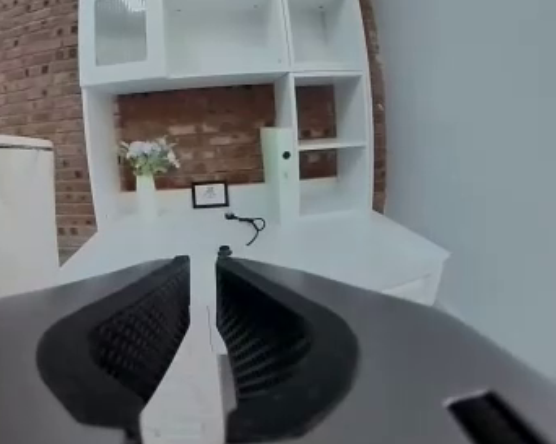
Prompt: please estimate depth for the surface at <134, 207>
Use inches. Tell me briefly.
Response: The surface at <134, 207> sits 37.9 inches from the camera.

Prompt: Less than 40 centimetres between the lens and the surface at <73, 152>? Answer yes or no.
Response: no

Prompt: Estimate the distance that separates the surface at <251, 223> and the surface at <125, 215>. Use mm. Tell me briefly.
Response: Straight-line distance, the surface at <251, 223> to the surface at <125, 215>: 511 millimetres.

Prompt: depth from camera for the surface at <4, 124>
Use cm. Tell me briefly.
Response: From the viewpoint of this photo, the surface at <4, 124> is 68.4 centimetres away.

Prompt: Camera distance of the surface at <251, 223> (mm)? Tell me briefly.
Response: In this image, the depth of the surface at <251, 223> is roughly 889 millimetres.

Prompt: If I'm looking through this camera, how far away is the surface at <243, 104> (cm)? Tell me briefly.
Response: Relative to the camera, the surface at <243, 104> sits at a depth of 99.2 centimetres.

